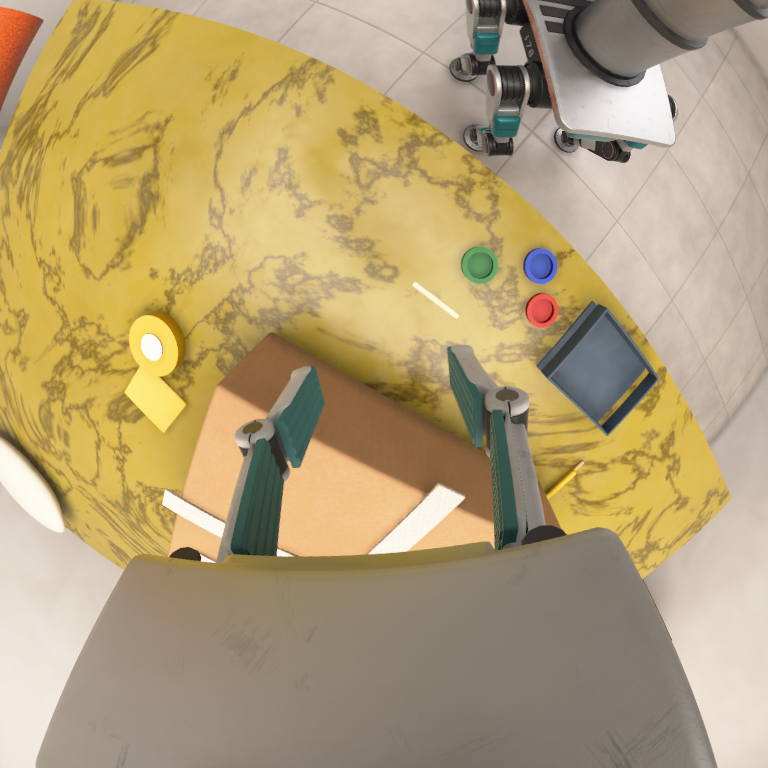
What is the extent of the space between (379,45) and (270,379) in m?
1.182

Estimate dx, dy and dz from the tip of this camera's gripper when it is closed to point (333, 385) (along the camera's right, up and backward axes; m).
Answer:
(-0.058, 0.002, -0.228)

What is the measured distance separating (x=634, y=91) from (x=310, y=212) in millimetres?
691

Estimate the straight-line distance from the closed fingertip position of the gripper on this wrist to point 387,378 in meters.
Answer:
0.277

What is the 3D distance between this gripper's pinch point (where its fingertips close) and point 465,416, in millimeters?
44

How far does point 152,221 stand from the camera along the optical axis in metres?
0.355

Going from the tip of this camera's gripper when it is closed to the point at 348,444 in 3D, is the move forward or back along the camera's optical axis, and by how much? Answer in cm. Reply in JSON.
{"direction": "forward", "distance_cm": 15.2}

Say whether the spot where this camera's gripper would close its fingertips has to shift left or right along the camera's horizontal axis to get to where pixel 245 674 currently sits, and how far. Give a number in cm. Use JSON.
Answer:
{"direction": "left", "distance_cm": 1.8}

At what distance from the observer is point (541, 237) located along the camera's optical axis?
1.189ft

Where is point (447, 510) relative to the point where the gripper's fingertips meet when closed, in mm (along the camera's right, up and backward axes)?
(65, -125, -158)

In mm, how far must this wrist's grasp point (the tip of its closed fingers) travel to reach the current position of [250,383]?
187

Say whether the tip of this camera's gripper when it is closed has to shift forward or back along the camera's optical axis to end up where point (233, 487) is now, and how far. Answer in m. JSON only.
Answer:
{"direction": "forward", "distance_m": 0.160}

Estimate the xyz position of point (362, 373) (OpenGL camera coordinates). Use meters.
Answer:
(-0.028, 0.014, -0.447)

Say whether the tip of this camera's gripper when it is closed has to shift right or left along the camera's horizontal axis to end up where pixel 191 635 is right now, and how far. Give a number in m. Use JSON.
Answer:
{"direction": "left", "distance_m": 0.030}

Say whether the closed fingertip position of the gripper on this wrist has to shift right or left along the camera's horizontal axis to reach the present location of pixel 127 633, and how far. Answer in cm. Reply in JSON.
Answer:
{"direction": "left", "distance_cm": 4.3}

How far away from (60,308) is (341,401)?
534 millimetres

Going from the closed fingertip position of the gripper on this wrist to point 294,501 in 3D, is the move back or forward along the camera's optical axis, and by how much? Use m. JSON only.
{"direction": "forward", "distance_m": 0.164}

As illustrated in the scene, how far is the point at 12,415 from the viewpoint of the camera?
51.6 cm

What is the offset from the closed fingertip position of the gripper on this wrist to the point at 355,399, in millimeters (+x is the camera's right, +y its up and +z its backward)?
(-33, -15, -231)

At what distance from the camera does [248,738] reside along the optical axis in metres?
0.024
